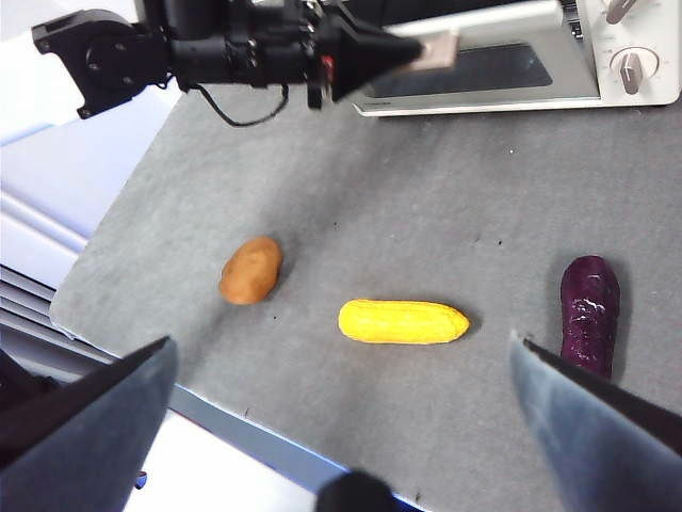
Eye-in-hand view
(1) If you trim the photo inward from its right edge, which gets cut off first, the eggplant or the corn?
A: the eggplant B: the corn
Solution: A
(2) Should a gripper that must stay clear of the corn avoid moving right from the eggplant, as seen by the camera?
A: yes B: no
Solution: B
